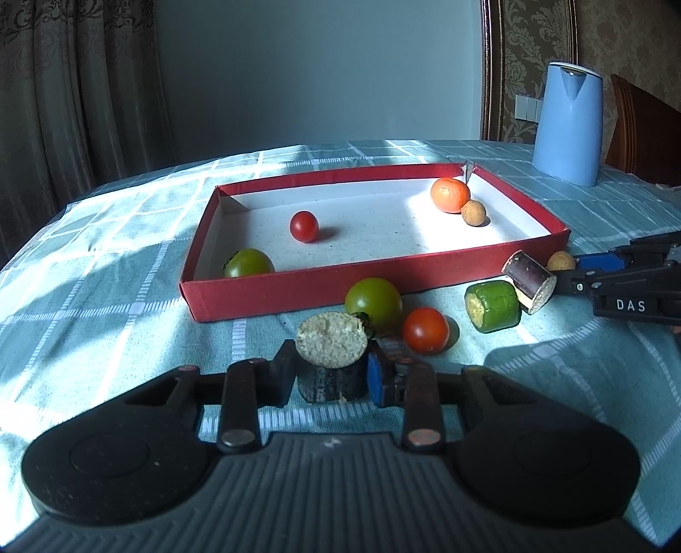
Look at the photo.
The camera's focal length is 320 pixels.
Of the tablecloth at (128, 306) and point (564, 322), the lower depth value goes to point (564, 322).
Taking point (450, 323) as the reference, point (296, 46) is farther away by 0.744 meters.
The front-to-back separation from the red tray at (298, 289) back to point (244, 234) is 0.104 meters.
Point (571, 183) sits 0.455 meters from the camera.
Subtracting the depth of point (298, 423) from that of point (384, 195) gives 0.228 meters.
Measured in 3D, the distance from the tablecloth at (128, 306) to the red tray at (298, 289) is 0.145 meters.
